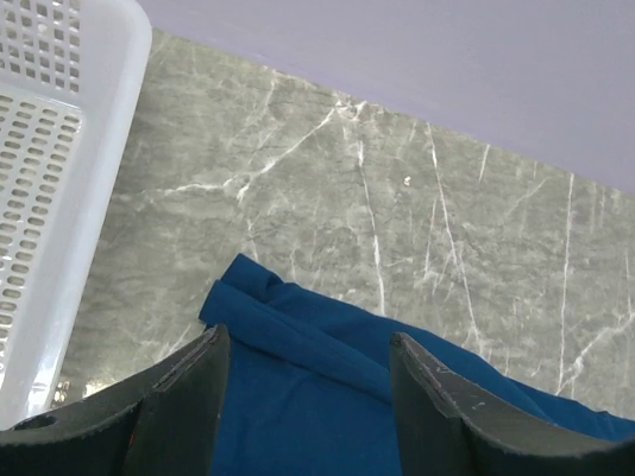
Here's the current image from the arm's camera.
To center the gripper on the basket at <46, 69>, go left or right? Left, I think.
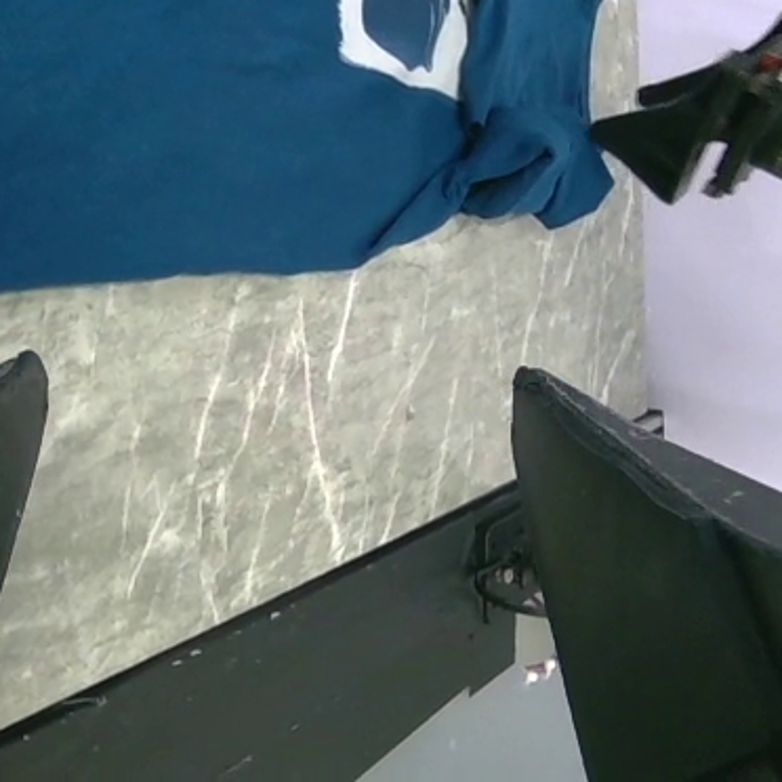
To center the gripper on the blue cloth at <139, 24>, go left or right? Left, I think.
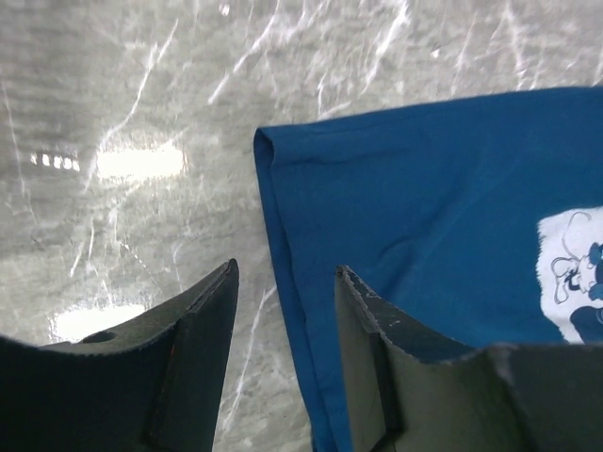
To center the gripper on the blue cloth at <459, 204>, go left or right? Right, I think.
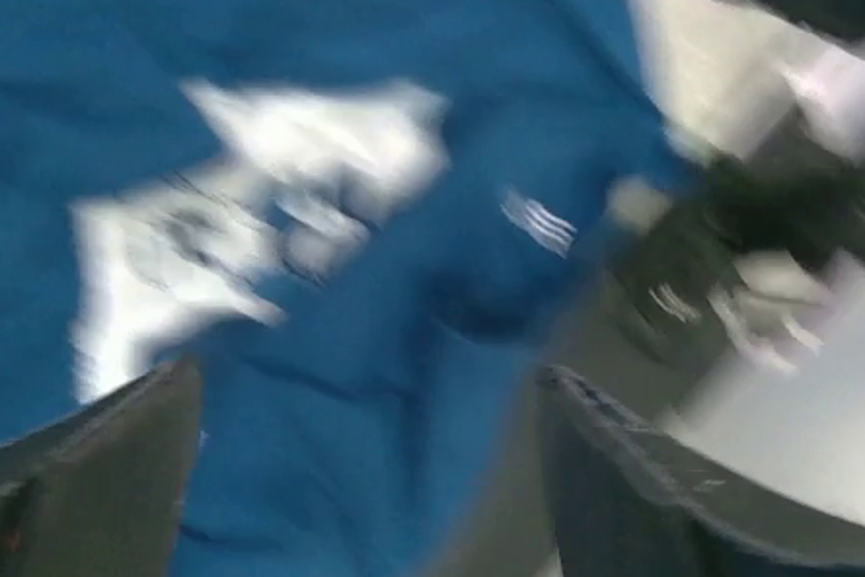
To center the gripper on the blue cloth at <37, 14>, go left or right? Left, I think.
